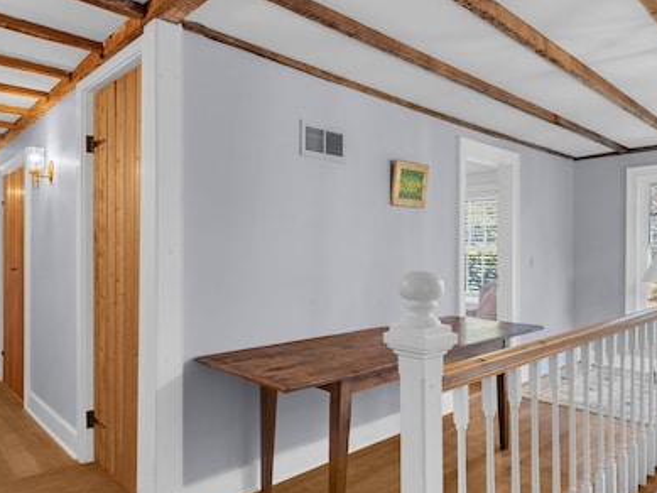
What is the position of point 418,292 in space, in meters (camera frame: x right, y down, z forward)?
(0.23, 0.12, 1.26)

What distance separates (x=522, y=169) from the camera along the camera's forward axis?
4670mm

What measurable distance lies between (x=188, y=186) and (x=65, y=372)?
5.66 ft

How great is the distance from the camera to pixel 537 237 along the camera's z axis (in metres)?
4.87

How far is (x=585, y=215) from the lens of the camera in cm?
529

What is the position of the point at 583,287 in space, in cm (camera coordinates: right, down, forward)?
(274, 45, 530)

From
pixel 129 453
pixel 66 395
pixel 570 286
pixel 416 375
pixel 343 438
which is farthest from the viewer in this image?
pixel 570 286

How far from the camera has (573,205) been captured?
5.38 m

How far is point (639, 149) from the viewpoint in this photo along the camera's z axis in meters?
4.85

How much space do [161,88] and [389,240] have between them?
171cm

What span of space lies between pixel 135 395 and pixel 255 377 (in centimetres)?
83

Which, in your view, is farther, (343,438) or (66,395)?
(66,395)

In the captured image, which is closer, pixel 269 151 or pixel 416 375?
pixel 416 375

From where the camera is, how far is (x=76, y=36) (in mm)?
2578

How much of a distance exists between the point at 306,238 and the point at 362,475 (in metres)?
1.34

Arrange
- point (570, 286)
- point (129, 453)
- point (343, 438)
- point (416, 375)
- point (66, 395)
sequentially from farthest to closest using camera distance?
point (570, 286) > point (66, 395) > point (129, 453) > point (343, 438) > point (416, 375)

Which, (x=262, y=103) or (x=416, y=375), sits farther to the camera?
(x=262, y=103)

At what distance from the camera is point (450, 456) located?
2971 millimetres

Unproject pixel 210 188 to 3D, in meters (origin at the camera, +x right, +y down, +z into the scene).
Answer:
(-0.55, -0.27, 2.45)

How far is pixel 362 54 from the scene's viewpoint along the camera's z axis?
268 centimetres

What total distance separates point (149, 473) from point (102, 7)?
1.98 metres

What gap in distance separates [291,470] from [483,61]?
2474 mm

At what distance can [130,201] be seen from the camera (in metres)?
2.52
